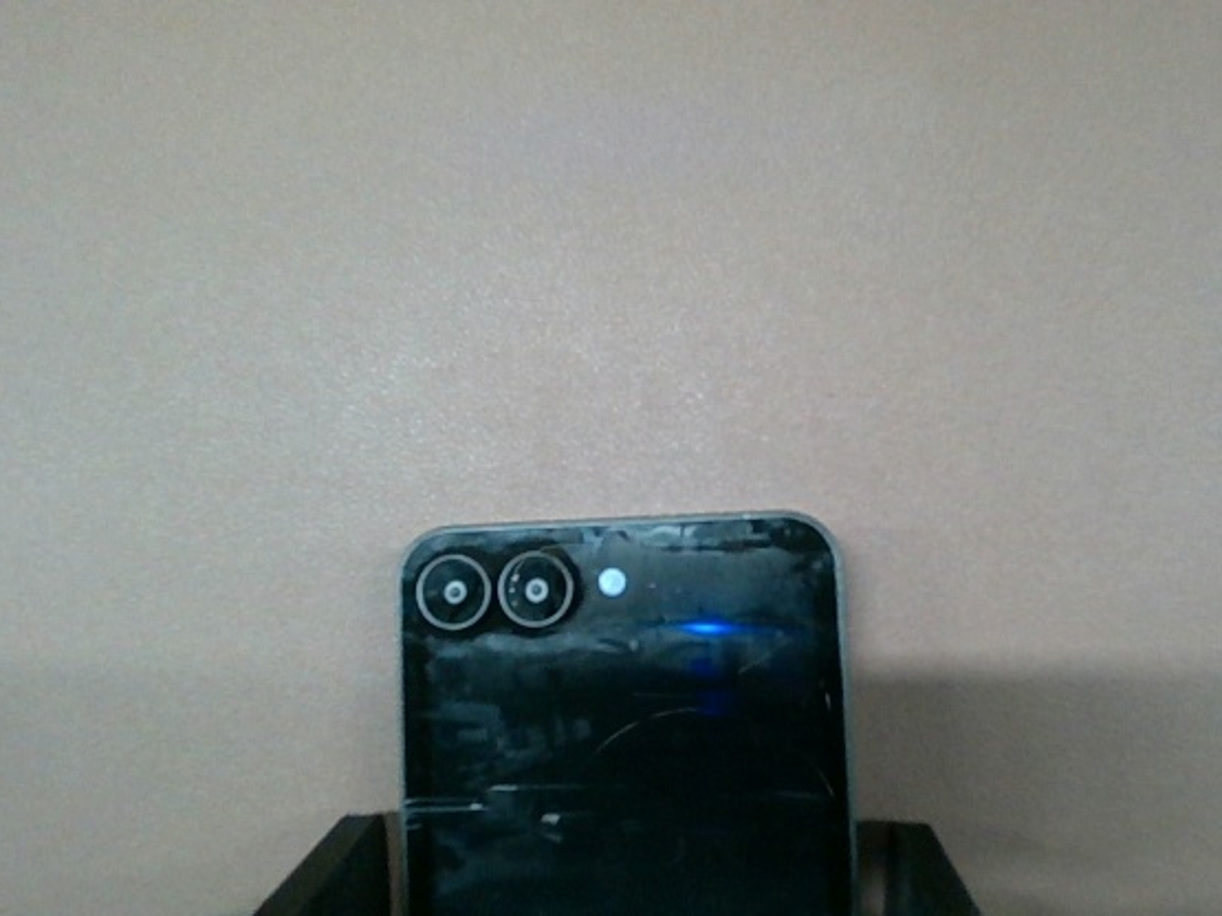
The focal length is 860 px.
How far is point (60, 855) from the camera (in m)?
0.153
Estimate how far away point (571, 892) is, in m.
0.132
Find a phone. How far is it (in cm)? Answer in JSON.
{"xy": [630, 853], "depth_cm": 13.2}
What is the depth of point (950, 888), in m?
0.124
